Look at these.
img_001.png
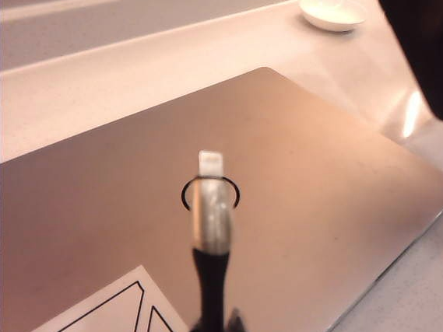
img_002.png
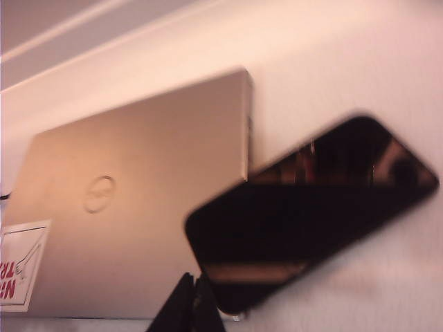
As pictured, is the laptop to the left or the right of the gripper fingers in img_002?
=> Left.
